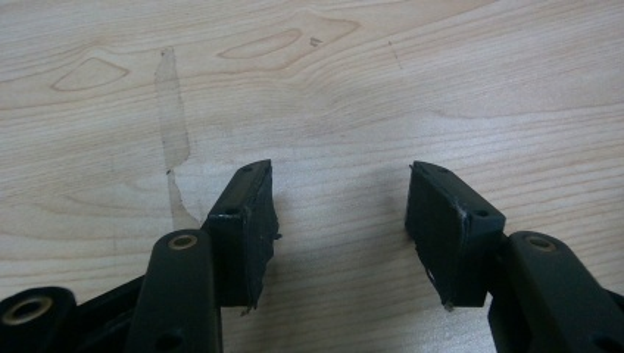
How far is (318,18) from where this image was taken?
0.142 m

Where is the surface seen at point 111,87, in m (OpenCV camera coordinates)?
(-0.084, -0.037, 0.132)

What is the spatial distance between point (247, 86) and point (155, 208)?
59 mm

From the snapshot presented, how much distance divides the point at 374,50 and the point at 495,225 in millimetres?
94

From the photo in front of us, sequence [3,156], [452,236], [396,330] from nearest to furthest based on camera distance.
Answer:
[452,236]
[396,330]
[3,156]

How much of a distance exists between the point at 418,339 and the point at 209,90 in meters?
0.118

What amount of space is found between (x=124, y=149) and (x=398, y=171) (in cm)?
10.4

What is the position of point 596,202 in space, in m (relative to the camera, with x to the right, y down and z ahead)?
(0.100, 0.009, 0.111)

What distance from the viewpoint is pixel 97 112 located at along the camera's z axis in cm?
12.8

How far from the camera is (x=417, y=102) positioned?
126 mm

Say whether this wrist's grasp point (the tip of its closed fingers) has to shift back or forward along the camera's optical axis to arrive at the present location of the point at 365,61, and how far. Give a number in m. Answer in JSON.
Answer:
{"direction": "forward", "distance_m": 0.022}

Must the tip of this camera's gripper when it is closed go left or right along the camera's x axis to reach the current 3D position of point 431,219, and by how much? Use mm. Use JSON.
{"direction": "right", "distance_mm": 20}

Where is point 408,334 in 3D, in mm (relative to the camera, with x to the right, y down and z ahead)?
(30, 49, 98)

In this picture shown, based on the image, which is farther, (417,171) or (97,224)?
(97,224)

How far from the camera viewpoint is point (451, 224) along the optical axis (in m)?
0.072

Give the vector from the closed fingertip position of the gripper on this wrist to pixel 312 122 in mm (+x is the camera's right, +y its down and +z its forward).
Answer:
(-10, -23, 13)

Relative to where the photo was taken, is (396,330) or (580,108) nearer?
(396,330)

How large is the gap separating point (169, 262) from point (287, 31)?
0.370 ft

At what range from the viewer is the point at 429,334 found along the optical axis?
98 millimetres

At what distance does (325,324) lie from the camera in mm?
100

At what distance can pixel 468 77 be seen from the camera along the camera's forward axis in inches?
5.09

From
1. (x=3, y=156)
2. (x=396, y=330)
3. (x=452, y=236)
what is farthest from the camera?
(x=3, y=156)

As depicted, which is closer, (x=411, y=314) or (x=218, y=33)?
(x=411, y=314)

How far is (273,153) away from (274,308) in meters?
0.054

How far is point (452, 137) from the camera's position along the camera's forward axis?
12.1 cm

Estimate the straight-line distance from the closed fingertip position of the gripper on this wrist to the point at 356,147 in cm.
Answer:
1.7

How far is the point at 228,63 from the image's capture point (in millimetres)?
135
